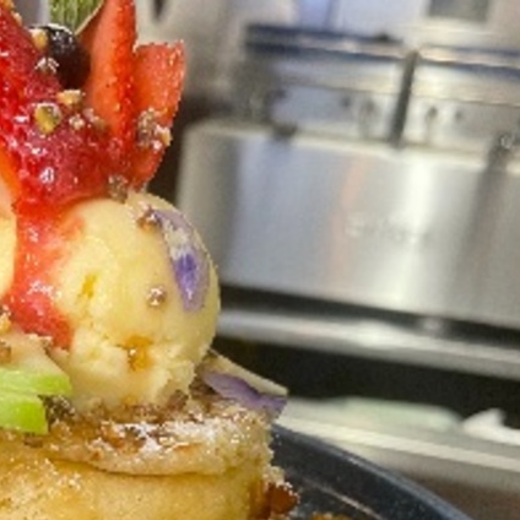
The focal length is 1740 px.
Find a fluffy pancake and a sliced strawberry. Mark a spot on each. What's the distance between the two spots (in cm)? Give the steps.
Fluffy pancake: at (71, 493), depth ≈ 38.4 cm
Sliced strawberry: at (155, 104), depth ≈ 40.1 cm
Gap in the image plane ≈ 9.0 cm
Depth gap = 40.1 - 38.4 = 1.7 cm
Total distance = √(gap in the image plane² + depth gap²) = √(9.0² + 1.7²) = 9.2 cm
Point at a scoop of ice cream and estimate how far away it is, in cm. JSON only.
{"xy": [102, 291], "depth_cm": 38.7}
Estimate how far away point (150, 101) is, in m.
0.401
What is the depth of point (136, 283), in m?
0.389
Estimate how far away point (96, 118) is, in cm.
38.9
